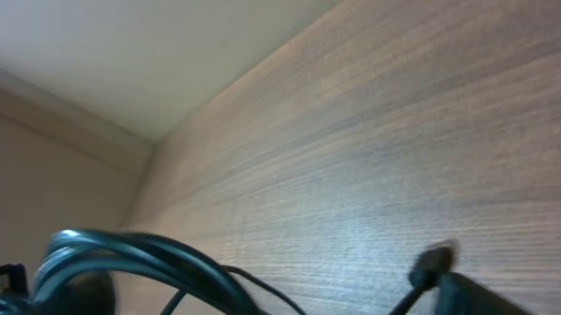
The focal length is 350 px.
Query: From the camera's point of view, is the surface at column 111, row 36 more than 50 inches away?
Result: no
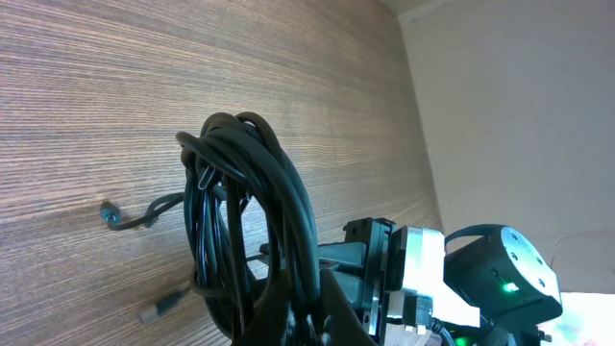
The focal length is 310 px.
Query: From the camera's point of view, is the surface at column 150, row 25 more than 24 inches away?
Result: no
